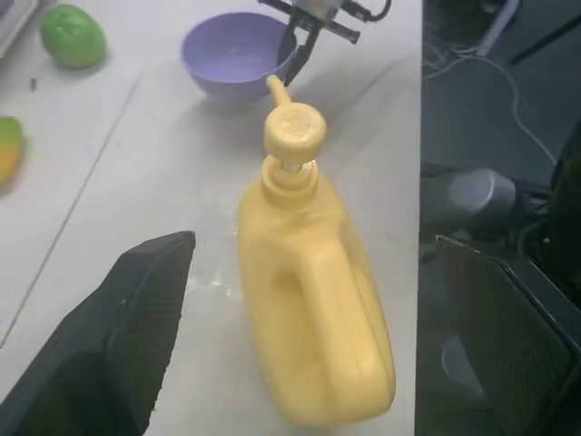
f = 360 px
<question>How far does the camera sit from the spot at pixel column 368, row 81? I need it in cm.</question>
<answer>46.3 cm</answer>
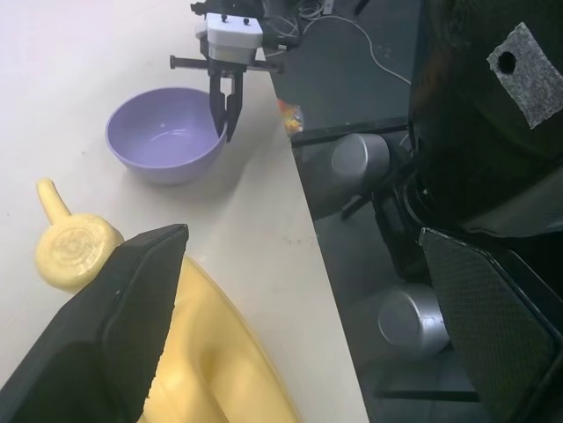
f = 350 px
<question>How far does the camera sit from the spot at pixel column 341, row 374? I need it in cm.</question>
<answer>31.1 cm</answer>
